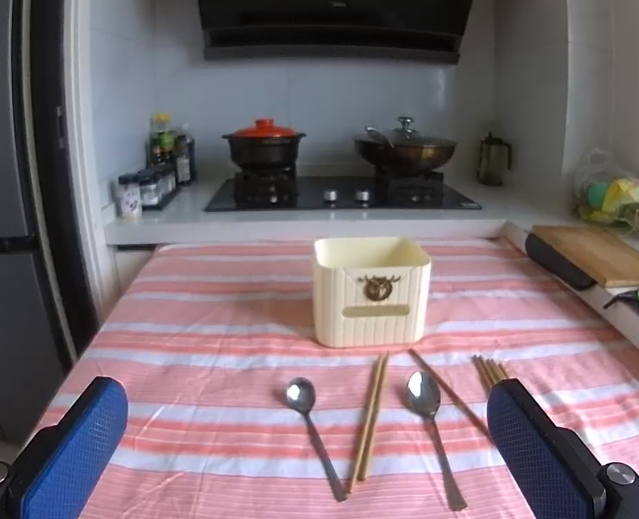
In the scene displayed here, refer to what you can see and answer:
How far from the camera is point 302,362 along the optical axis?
57.4 cm

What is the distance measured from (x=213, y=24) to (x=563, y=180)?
1.178m

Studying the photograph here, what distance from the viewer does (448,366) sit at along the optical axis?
1.843 ft

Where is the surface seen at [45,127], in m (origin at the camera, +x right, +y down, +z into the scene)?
(-0.627, -0.305, 0.804)

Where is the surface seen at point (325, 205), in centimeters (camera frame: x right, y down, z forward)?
(1.6, -14.0, 111.4)

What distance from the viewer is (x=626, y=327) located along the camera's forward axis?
57.5cm

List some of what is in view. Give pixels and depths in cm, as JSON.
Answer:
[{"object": "cream holder box", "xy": [370, 290], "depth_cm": 58.0}, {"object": "red-lidded pot", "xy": [265, 142], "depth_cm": 116.5}, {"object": "wok", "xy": [405, 148], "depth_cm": 113.4}]

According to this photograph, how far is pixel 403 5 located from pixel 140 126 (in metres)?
0.934

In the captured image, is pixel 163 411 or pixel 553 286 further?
pixel 553 286

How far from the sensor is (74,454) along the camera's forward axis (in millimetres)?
78

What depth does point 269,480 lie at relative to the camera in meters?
0.380

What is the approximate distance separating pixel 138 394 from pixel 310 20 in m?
1.206

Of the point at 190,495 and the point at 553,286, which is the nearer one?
the point at 190,495

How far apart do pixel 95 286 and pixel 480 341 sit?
87.6cm

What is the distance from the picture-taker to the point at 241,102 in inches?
56.50

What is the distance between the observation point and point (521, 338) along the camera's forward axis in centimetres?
62.0

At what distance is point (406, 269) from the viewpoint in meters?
0.573

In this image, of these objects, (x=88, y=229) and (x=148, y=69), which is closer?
(x=88, y=229)
